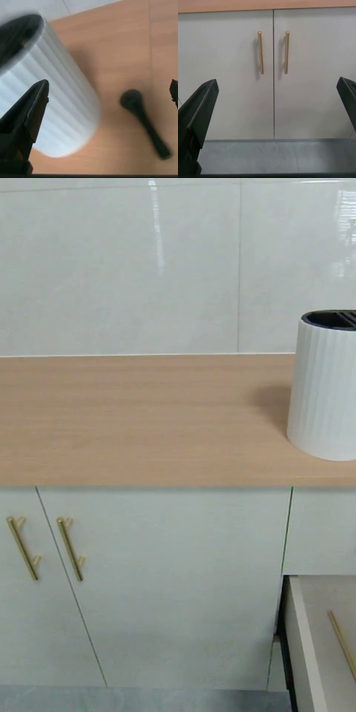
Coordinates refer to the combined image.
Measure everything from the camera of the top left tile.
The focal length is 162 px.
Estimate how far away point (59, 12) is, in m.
0.638
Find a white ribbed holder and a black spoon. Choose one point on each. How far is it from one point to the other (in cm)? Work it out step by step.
White ribbed holder: at (15, 86), depth ~ 17.7 cm
Black spoon: at (145, 123), depth ~ 27.0 cm
Offset across the image ~ 18.0 cm
Depth offset = 27.0 - 17.7 = 9.3 cm
Total distance = sqrt(offset across the image**2 + depth offset**2) = sqrt(18.0**2 + 9.3**2) = 20.3 cm
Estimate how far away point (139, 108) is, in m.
0.289
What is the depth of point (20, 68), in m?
0.171
